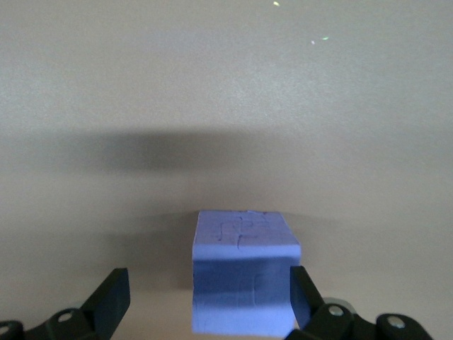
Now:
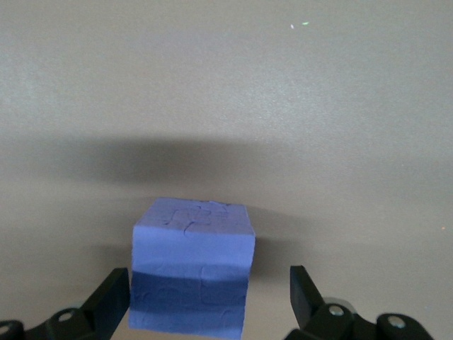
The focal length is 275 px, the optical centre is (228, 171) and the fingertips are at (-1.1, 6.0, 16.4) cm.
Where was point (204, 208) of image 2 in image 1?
[245, 219]
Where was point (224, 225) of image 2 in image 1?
[270, 236]
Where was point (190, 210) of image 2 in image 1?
[233, 222]
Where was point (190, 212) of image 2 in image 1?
[235, 225]
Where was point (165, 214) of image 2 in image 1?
[214, 229]
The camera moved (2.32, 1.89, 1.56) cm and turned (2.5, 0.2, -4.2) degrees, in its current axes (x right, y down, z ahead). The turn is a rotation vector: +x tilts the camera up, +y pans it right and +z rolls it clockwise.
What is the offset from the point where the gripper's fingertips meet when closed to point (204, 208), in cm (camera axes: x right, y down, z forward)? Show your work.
Same point in image 1: (245, 219)
Lens distortion: small
Without the rotation = (245, 219) rotated by (-2.5, -0.2, 4.2) degrees = (240, 233)
Shift in x = 240 - 204 = 36 px
Pixels from centre = 240 - 228 = 12 px
Depth = (focal length × move right - pixels from centre × move ahead) / shift = (275 × 2.32 - 12 × 1.56) / 36 = (638 - 18.72) / 36 = 619.28 / 36 = 17.2 cm
Right of the camera = (x - centre x) × depth / focal length = (204 - 228) × 17.2 / 275 = -1.5 cm
Down from the camera = (y - centre y) × depth / focal length = (208 - 171) × 17.2 / 275 = 2.3 cm
From the fingertips = (right, down, depth) - fingertips = (-1.5, 2.3, 17.2) - (-1.1, 6.0, 16.4) = (-0.4, -3.7, 0.8) cm
If I closed now, would that point be between the fingertips? no
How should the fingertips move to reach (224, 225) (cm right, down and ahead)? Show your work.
Same point in image 1: (270, 236)
Lens distortion: small
Without the rotation = (270, 236) rotated by (-2.5, -0.2, 4.2) degrees = (264, 252)
Shift in x = 264 - 224 = 40 px
Pixels from centre = 264 - 228 = 36 px
Depth = (focal length × move right - pixels from centre × move ahead) / shift = (275 × 2.32 - 36 × 1.56) / 40 = (638 - 56.16) / 40 = 581.84 / 40 = 14.5 cm
Right of the camera = (x - centre x) × depth / focal length = (224 - 228) × 14.5 / 275 = -0.2 cm
Down from the camera = (y - centre y) × depth / focal length = (225 - 171) × 14.5 / 275 = 2.8 cm
From the fingertips = (right, down, depth) - fingertips = (-0.2, 2.8, 14.5) - (-1.1, 6.0, 16.4) = (0.9, -3.2, -1.9) cm
If I closed now, would that point be between the fingertips? no
